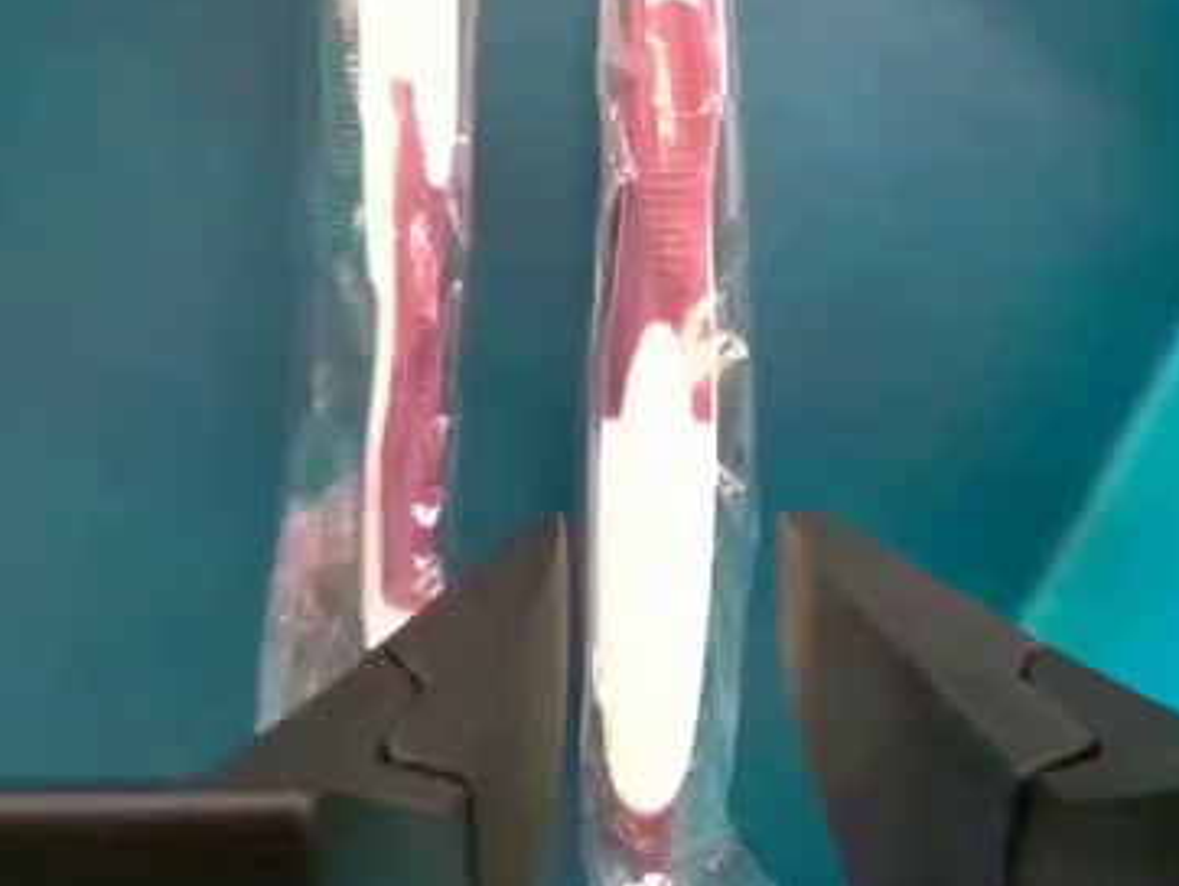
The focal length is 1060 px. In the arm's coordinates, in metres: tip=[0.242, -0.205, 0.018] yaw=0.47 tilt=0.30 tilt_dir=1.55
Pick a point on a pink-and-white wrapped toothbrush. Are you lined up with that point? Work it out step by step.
Pink-and-white wrapped toothbrush: at (659, 271)
Where the gripper would land: (667, 521)
Gap right in the image ≈ 0.000 m
Gap up in the image ≈ 0.028 m
Image right, in the arm's axes = (cos(yaw), sin(yaw)) = (cos(0.47), sin(0.47)) = (0.892, 0.453)
Image up, in the arm's axes = (-sin(yaw), cos(yaw)) = (-0.453, 0.892)
Move = gap right × image right + gap up × image up = 0.000 × (0.892, 0.453) + 0.028 × (-0.453, 0.892) = (-0.013, 0.025) m
Goal = tip + move = (0.242, -0.205) + (-0.013, 0.025) = (0.229, -0.180) m
Length of the move = √((-0.013)² + 0.025²) = 0.028 m
Lined up (within 0.02 m)? 0.028 ≥ 0.02, so no
